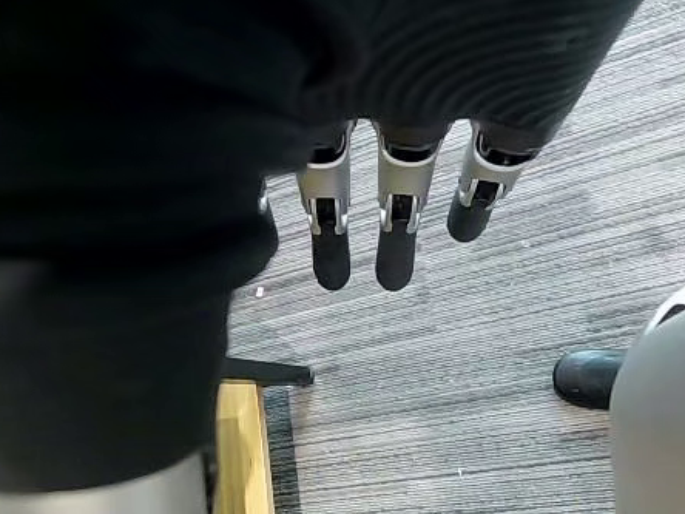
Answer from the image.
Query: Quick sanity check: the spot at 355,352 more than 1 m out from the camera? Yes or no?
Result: no
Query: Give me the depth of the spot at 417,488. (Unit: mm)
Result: 526 mm
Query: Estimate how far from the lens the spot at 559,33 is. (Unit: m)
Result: 0.06 m
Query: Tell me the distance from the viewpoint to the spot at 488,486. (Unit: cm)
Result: 49 cm
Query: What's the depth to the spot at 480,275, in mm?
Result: 555 mm
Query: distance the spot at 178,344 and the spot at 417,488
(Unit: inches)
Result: 22 in
